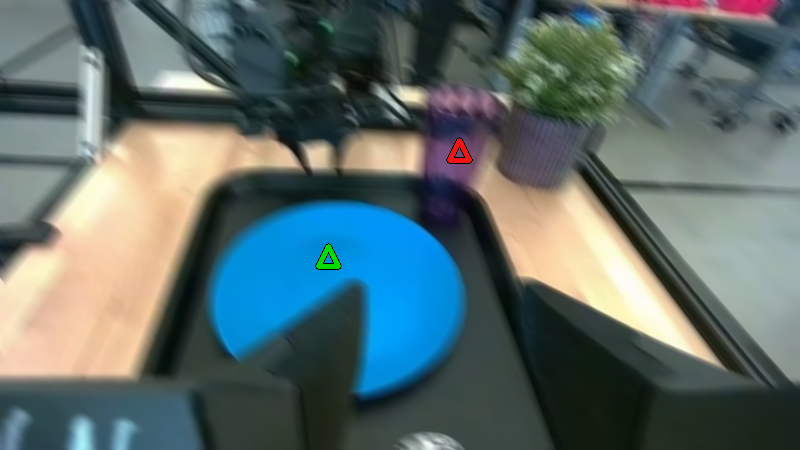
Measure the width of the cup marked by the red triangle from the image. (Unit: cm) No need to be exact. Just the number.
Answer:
7
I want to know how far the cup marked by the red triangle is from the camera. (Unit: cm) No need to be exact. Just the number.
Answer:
44
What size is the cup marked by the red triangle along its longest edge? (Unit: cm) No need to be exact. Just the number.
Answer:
16
